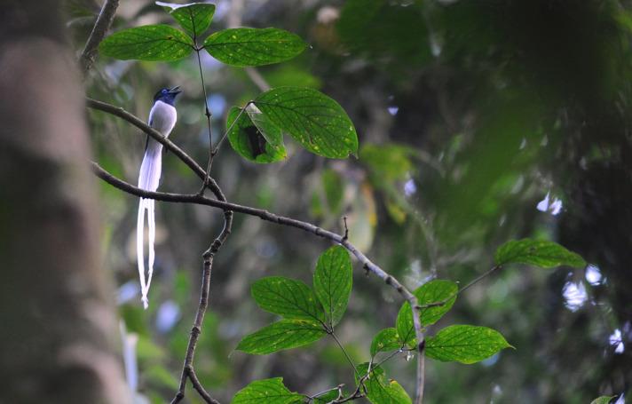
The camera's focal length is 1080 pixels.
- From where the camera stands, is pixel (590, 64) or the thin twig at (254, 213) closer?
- pixel (590, 64)
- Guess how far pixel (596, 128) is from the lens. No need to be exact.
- 116 cm
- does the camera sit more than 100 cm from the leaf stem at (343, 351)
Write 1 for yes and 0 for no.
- 1
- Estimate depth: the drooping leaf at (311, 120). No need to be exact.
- 175 cm
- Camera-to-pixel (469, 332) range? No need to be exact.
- 166 cm
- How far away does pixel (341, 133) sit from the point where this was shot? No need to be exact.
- 175 cm
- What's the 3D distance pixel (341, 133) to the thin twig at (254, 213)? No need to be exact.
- 19 cm
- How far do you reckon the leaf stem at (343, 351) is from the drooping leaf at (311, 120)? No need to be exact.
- 37 cm
